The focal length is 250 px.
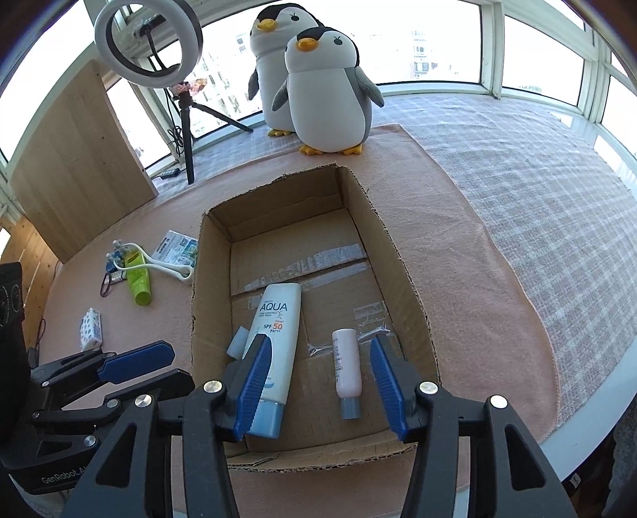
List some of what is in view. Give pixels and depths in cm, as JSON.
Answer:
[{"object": "cardboard box", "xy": [405, 279], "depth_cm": 16.7}, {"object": "green tube", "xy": [139, 281], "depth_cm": 29.4}]

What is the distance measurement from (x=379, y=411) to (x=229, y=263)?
22.8 centimetres

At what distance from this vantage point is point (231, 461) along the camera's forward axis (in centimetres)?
13.4

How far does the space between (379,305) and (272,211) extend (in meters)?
0.161

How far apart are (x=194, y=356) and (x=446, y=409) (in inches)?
6.97

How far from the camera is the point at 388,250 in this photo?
18.8 cm

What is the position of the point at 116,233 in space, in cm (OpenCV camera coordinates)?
(-49.4, -10.4, 43.9)

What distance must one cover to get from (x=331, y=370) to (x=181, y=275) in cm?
22.7

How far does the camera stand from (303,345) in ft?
0.712

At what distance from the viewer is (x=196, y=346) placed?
0.176m

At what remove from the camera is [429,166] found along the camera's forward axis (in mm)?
309

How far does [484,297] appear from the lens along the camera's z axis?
203 mm

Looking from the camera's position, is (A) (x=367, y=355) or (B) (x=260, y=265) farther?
(B) (x=260, y=265)

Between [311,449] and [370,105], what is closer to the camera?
[311,449]

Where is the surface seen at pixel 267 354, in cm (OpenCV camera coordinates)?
(-2.5, 3.6, 11.0)

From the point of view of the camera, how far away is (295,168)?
365mm

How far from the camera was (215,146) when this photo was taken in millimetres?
504

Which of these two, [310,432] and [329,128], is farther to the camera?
[329,128]
